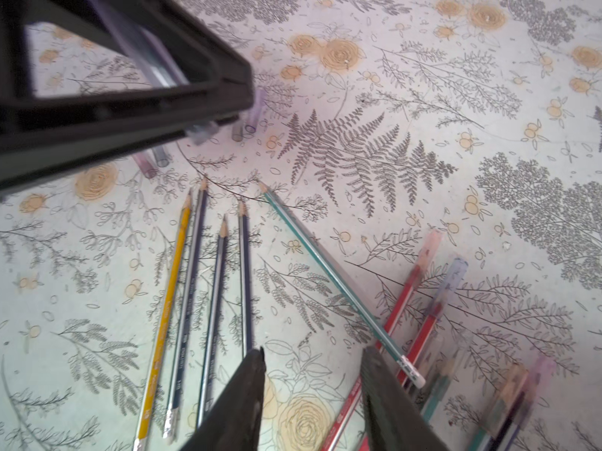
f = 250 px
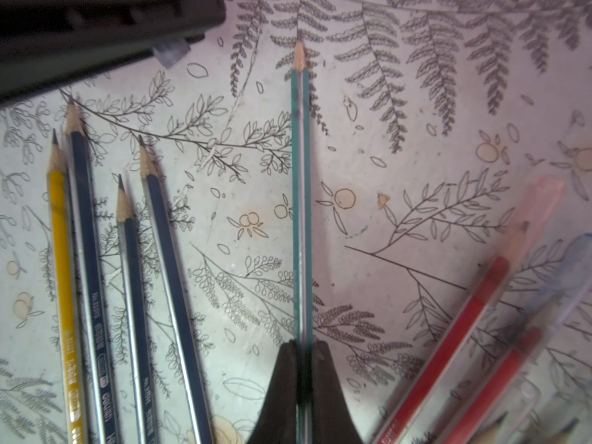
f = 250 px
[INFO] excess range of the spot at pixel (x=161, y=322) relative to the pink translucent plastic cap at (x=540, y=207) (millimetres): 29
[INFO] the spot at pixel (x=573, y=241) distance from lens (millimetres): 90
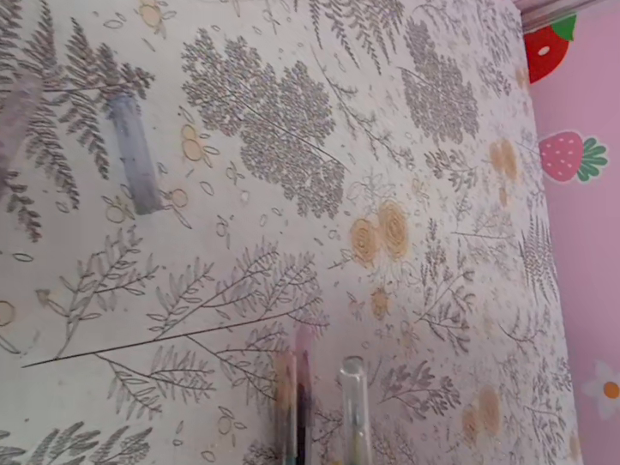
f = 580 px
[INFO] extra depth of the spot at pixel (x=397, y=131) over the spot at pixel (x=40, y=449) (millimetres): 224
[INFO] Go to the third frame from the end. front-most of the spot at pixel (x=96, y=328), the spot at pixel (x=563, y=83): spot at pixel (x=96, y=328)
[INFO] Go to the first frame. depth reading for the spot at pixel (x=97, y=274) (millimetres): 210
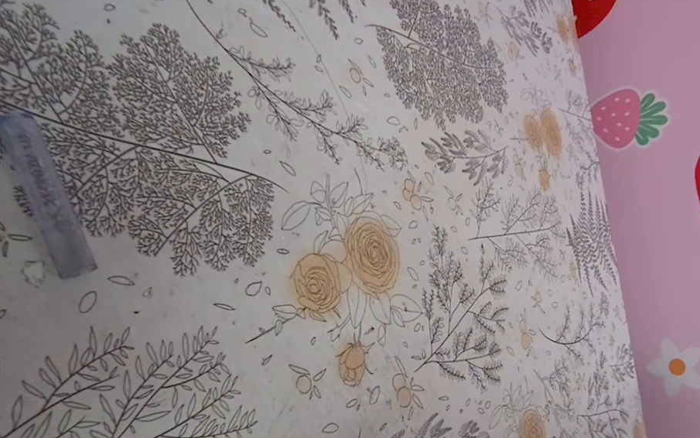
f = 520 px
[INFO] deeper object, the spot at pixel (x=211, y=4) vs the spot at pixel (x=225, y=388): spot at pixel (x=211, y=4)
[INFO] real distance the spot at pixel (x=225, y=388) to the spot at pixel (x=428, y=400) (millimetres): 116
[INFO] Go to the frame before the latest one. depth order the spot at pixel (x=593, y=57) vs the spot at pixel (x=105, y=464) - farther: spot at pixel (x=593, y=57)
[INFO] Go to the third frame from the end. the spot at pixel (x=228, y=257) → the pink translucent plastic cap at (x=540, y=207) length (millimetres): 126
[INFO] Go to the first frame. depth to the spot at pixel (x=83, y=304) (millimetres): 204
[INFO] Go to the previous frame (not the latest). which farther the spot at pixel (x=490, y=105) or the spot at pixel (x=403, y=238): spot at pixel (x=490, y=105)
